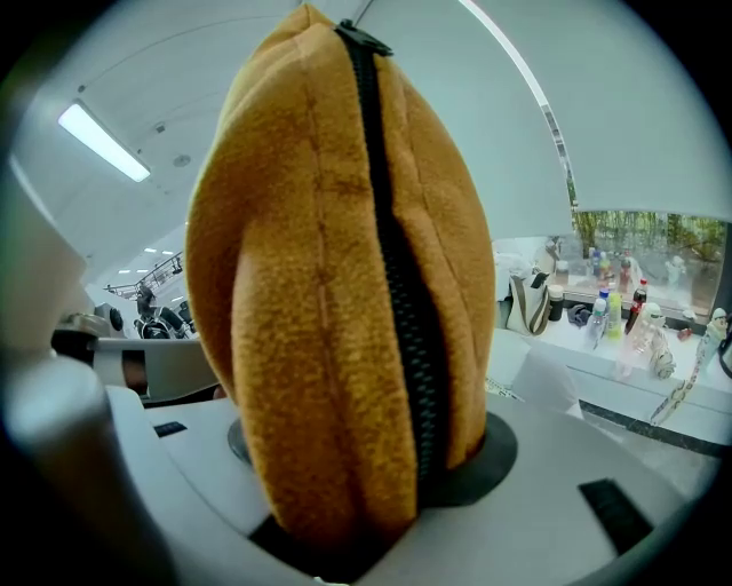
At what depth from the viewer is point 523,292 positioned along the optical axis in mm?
555

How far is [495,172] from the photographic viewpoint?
1.881 ft

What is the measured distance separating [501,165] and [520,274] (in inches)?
19.08

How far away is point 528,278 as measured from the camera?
1.783 ft

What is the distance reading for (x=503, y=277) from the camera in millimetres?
628

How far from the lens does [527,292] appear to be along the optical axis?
0.537 meters

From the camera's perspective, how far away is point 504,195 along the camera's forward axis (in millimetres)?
596

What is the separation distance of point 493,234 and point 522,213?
17.9 centimetres

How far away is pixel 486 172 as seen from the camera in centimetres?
60.6

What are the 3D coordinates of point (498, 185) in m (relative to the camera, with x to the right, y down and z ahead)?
(0.586, -0.496, 0.599)

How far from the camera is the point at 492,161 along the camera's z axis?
1.831 ft

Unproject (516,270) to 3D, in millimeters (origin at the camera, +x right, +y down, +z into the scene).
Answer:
(629, -103, 603)

